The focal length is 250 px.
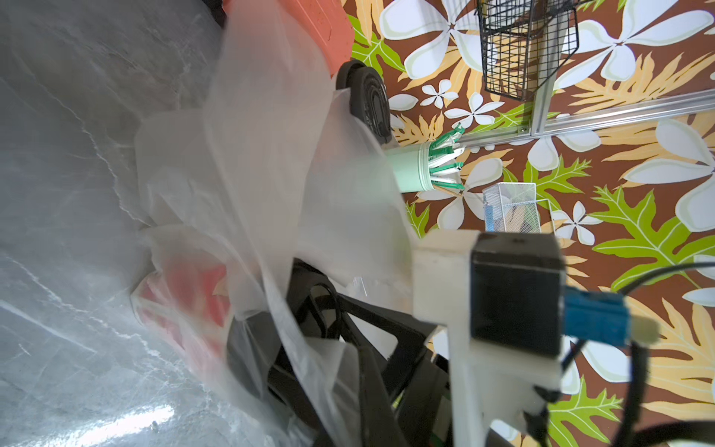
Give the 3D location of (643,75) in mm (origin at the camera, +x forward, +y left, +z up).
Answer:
(536, -616, 293)

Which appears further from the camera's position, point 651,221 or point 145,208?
point 651,221

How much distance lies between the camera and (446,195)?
80.9 centimetres

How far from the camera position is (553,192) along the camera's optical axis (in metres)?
0.664

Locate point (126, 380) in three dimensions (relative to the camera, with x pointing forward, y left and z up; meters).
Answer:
(0.223, 0.204, -0.133)

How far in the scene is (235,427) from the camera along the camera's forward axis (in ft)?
1.023

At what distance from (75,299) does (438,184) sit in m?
0.598

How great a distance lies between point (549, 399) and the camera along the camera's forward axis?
0.090 m

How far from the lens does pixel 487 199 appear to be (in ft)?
2.057

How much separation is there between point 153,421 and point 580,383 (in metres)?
0.764

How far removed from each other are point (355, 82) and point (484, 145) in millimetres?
694

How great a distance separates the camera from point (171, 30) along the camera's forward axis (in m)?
0.258

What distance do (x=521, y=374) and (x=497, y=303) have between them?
22 millimetres

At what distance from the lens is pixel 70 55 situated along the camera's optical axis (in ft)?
0.646

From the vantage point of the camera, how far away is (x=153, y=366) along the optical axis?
24.0 centimetres

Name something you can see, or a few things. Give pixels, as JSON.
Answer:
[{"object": "plastic carrier bag", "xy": [270, 155]}]

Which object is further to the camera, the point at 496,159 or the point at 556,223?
the point at 496,159

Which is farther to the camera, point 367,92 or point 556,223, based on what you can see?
point 556,223
